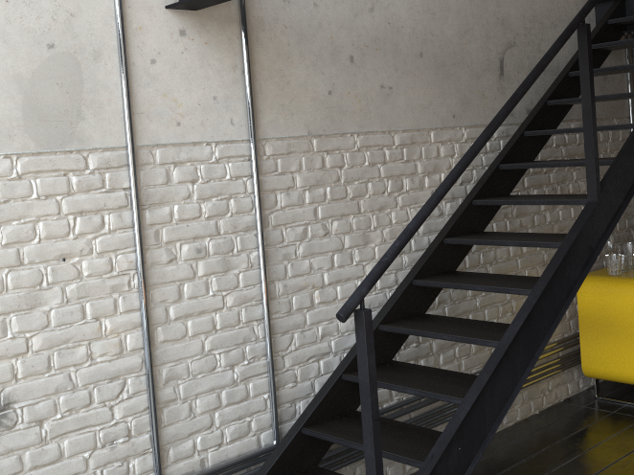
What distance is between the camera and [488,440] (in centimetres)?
322

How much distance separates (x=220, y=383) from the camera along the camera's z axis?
3.53 m

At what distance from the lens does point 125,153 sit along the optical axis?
10.5 ft

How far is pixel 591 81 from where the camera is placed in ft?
12.0

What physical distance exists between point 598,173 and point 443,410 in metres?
1.55

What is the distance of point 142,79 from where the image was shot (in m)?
3.24

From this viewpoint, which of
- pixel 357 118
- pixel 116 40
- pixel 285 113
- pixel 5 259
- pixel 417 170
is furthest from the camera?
pixel 417 170

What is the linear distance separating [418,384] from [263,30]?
1.62 m

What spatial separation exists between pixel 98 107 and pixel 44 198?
1.28 feet

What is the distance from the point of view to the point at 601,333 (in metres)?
5.03

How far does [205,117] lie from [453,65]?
64.3 inches

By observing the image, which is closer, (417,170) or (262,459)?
(262,459)

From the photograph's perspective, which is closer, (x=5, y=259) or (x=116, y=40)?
(x=5, y=259)

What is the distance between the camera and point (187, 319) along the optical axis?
3426 millimetres

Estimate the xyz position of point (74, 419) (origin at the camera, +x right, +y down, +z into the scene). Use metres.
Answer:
(-0.86, 0.65, 3.12)

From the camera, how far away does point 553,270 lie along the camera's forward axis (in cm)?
350

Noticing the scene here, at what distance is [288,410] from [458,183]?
5.12 ft

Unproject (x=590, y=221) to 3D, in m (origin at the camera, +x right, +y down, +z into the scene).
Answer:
(1.21, -0.07, 3.71)

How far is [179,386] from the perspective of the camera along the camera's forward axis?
3.42 metres

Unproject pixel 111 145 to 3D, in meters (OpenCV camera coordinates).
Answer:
(-0.76, -0.34, 3.17)

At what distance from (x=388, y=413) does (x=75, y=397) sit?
1656 millimetres

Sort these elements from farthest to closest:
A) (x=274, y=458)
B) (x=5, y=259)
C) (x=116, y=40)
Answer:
(x=274, y=458), (x=116, y=40), (x=5, y=259)

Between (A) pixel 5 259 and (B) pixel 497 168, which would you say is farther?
(B) pixel 497 168
